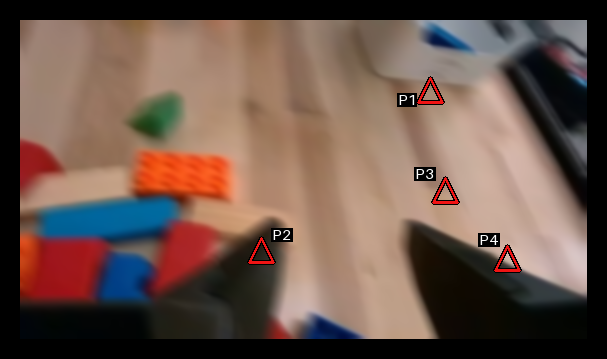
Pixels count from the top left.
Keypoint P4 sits 0.303 m from the camera.
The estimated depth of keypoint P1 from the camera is 0.402 m.
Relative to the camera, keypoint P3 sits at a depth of 0.324 m.
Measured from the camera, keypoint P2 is 0.083 m away.
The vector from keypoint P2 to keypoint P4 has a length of 0.310 m.
